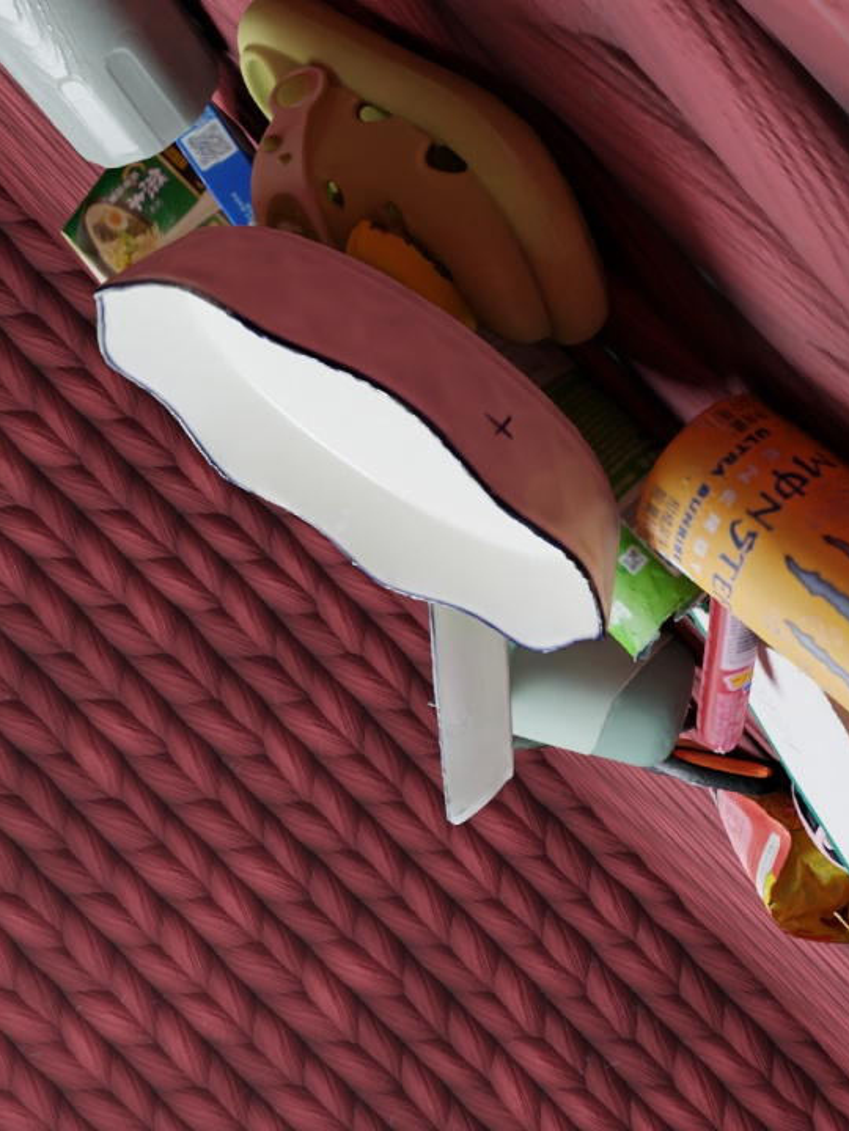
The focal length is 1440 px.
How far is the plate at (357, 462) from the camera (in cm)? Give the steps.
Edge pixels: (105, 283), (605, 631)
Real span parallel to the image plane: about 21.0 cm
Span in the image = sqrt((605 - 105)^2 + (631 - 283)^2) = 609 px
Depth = focal length * real span / span in the image = 1440 * 21.0 / 609 = 49.7 cm
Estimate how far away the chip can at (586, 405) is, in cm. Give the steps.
Edge pixels: (379, 219), (665, 633)
Real span parallel to the image plane: about 20.5 cm
Span in the image = sqrt((665 - 379)^2 + (633 - 219)^2) = 503 px
Depth = focal length * real span / span in the image = 1440 * 20.5 / 503 = 58.7 cm
